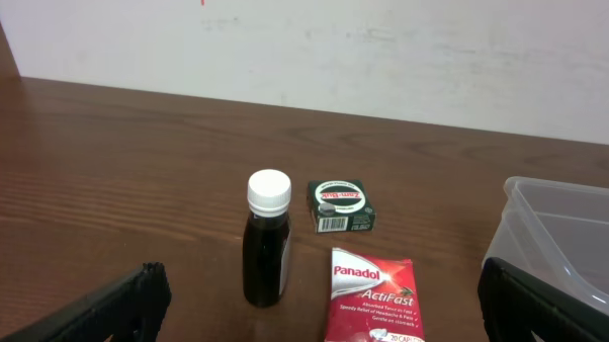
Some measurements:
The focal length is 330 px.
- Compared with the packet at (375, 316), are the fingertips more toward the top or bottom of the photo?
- top
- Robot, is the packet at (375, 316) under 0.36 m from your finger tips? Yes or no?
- yes
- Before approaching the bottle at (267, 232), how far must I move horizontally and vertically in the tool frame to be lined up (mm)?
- left 33 mm / down 73 mm
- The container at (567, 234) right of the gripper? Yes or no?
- yes
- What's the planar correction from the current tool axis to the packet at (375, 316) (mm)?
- right 43 mm / down 130 mm
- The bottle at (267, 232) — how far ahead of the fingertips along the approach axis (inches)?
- 4.4 in
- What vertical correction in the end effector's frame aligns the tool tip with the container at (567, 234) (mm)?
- down 128 mm
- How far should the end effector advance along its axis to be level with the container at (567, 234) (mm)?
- 179 mm
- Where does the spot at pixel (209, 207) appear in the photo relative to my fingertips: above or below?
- above
